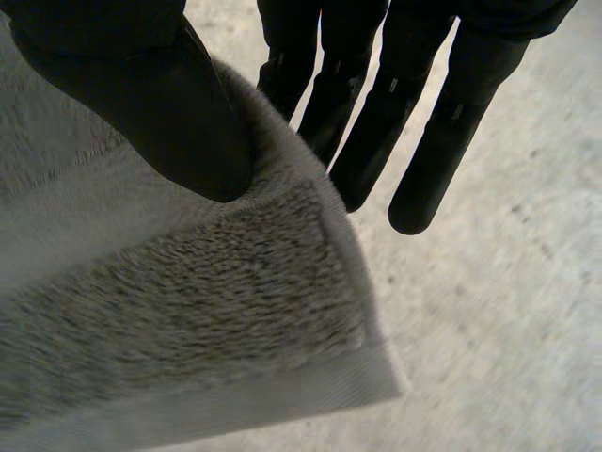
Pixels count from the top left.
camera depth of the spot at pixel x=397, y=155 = 63.9 cm.
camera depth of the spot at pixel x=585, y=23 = 81.5 cm.
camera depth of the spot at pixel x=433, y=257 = 58.0 cm.
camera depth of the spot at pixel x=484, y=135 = 67.8 cm.
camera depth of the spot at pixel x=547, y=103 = 72.4 cm.
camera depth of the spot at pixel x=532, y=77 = 74.3 cm.
